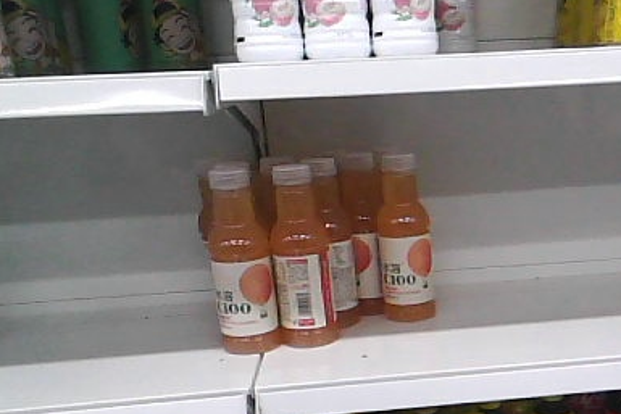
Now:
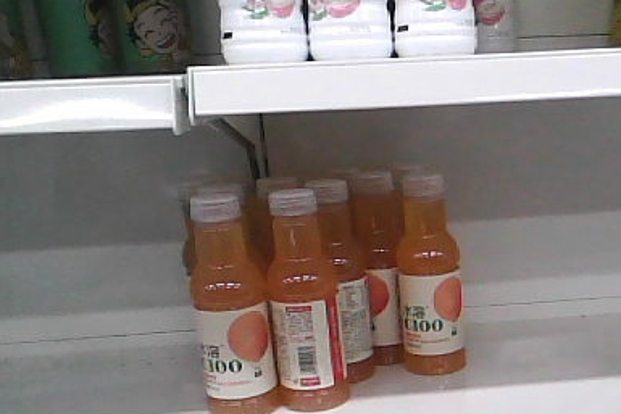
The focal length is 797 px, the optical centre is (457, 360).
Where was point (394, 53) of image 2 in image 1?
[372, 54]
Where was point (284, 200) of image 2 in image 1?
[285, 172]
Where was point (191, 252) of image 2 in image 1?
[207, 217]
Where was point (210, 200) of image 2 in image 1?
[224, 172]
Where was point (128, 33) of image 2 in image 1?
[153, 37]
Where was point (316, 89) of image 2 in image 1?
[314, 81]
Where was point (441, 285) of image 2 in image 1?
[413, 246]
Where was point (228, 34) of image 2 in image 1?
[241, 38]
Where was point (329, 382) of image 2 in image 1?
[322, 323]
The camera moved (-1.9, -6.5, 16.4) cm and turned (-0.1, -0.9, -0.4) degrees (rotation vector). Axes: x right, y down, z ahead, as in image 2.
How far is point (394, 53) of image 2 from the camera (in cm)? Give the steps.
Match in image 1: (372, 54)
Lens distortion: small
Without the rotation = (372, 54) rotated by (0.1, 0.9, 0.4) degrees = (387, 52)
Shift in x = 387 - 394 = -7 px, too small to triangulate
Depth: about 62.6 cm
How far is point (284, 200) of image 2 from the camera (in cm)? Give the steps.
Match in image 1: (285, 172)
Lens distortion: small
Without the rotation = (285, 172) rotated by (0.1, 0.9, 0.4) degrees = (299, 170)
Shift in y = 170 - 200 = -30 px
Pixels from centre = 170 - 360 = -190 px
Depth = (focal length * move down - pixels from centre * move ahead) / shift = (797 * (-6.5) - (-190) * 16.4) / (-30) = (-5180.5 - (-3116)) / (-30) = -2064.5 / (-30) = 68.8 cm
